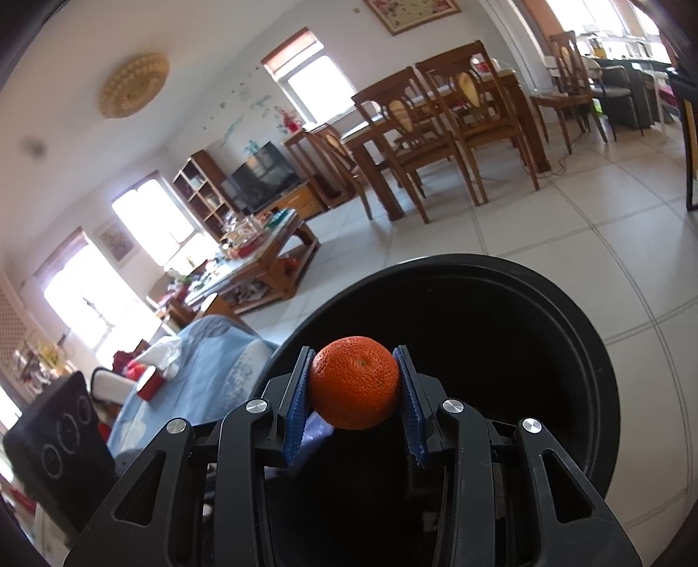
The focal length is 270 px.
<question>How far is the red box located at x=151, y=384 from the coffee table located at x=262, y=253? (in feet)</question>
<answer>5.7 ft</answer>
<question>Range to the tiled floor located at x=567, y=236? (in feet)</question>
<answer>3.6 ft</answer>
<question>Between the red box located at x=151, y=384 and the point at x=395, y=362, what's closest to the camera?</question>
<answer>the point at x=395, y=362</answer>
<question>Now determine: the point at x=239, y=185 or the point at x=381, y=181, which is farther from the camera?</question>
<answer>the point at x=239, y=185</answer>
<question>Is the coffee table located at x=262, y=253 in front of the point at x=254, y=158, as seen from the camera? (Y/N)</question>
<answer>Y</answer>
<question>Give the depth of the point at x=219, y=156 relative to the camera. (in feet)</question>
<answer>12.9 ft</answer>
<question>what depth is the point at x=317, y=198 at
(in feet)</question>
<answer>11.7 ft</answer>
